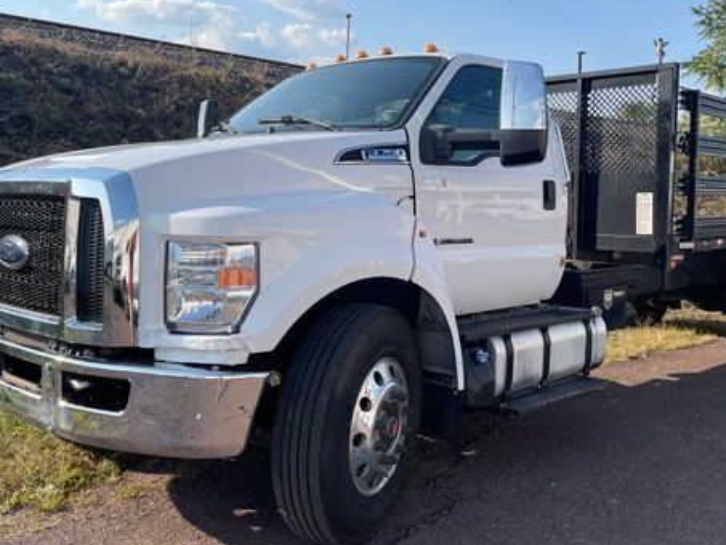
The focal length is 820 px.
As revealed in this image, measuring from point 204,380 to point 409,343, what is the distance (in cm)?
109

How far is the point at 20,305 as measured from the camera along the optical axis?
3.72 meters

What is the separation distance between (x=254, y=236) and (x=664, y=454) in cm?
319

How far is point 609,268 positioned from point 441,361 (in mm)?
2370

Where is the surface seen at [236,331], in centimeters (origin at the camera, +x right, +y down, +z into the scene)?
(-49, 23, 322)

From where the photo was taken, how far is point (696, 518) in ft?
13.3

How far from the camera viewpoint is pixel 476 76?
4703 millimetres

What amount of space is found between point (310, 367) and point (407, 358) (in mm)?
601

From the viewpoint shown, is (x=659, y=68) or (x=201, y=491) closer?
(x=201, y=491)

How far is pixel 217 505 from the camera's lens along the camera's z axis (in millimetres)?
4201

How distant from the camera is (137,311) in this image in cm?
322

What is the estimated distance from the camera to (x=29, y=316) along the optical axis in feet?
11.8

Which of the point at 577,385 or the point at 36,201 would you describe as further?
the point at 577,385

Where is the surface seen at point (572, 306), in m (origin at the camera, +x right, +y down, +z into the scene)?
(1.45, 0.24, 5.63)

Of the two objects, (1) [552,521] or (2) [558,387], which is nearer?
(1) [552,521]

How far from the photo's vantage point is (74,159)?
12.1 feet

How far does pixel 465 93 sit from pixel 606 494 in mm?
2327

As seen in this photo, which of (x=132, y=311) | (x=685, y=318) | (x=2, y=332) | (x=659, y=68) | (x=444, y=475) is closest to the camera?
(x=132, y=311)

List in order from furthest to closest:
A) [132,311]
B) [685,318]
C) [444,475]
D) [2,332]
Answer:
[685,318]
[444,475]
[2,332]
[132,311]

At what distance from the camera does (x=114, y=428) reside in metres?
3.23

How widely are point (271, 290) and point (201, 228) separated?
0.37 metres

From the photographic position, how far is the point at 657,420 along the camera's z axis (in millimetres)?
5819

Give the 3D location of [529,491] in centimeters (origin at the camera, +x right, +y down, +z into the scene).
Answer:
(90, 118, 443)
